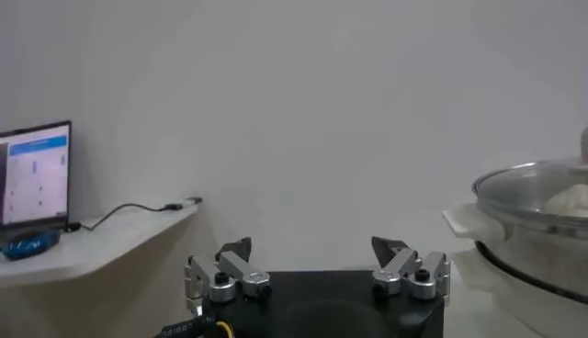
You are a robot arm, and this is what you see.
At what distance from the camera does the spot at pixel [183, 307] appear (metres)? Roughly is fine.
0.78 metres
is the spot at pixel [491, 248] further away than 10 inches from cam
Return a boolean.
true
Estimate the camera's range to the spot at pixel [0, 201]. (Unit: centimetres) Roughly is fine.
72 centimetres
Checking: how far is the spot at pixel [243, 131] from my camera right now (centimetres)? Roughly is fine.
70 centimetres
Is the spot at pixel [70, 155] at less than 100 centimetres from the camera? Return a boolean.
true
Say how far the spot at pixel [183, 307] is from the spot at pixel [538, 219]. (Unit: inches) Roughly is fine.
31 inches
